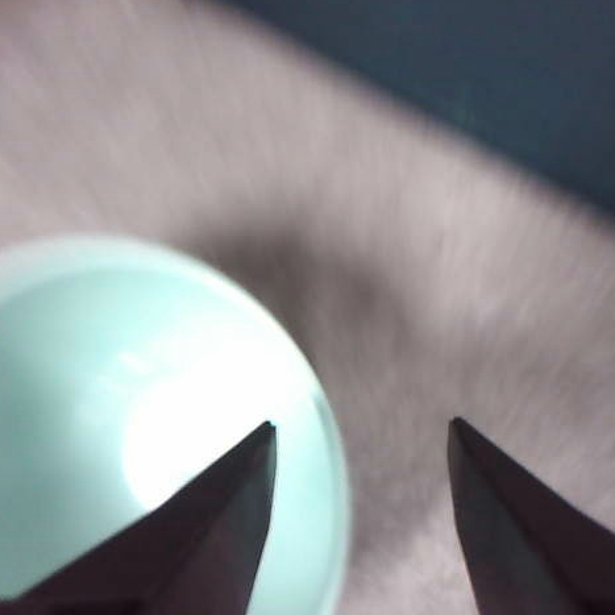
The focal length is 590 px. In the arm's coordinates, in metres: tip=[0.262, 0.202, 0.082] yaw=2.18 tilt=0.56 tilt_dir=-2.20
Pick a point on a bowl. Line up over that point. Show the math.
Bowl: pixel (84, 418)
Spot straight below the gripper: (400, 423)
Gap right in the image ≈ -0.098 m
Gap up in the image ≈ 0.000 m
Image right, in the arm's axes = (cos(yaw), sin(yaw)) = (cos(2.18), sin(2.18)) = (-0.572, 0.820)
Image up, in the arm's axes = (-sin(yaw), cos(yaw)) = (-0.820, -0.572)
Move = gap right · image right + gap up · image up = -0.098 · (-0.572, 0.820) + 0.000 · (-0.820, -0.572) = (0.056, -0.080) m
Target = tip + move = (0.262, 0.202) + (0.056, -0.080) = (0.318, 0.122) m
Length of the move = √(0.056² + (-0.080)²) = 0.098 m
Lined up already (within 0.02 m)? 0.098 ≥ 0.02, so no
